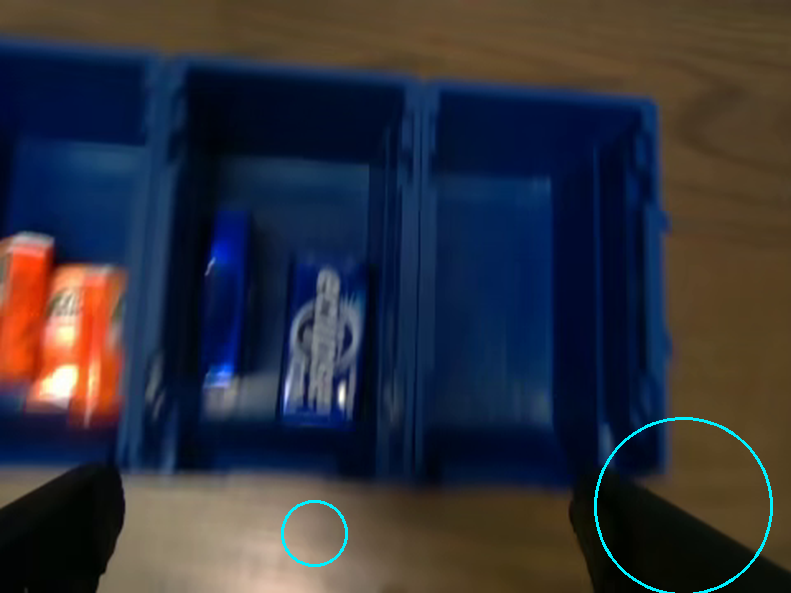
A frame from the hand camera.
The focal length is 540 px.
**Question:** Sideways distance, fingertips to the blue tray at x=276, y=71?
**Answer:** 3.3 cm left

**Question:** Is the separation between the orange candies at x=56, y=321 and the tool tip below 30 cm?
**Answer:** Yes

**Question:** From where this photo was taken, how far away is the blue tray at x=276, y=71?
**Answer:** 21.0 cm

